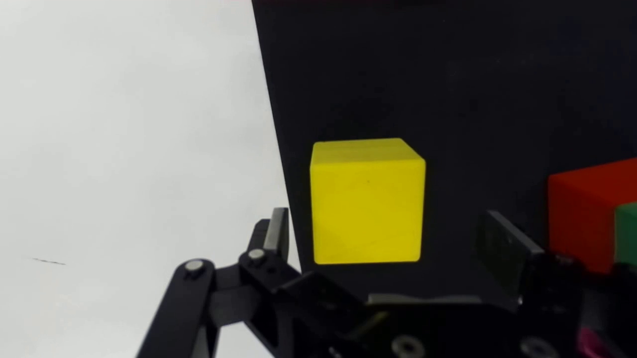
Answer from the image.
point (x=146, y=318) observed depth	25.2 cm
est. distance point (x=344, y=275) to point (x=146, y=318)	14.1 cm
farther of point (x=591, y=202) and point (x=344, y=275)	point (x=344, y=275)
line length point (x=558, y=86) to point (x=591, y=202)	6.5 cm
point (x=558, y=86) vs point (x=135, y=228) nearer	point (x=558, y=86)
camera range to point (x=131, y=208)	22.7 cm
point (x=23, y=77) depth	20.4 cm
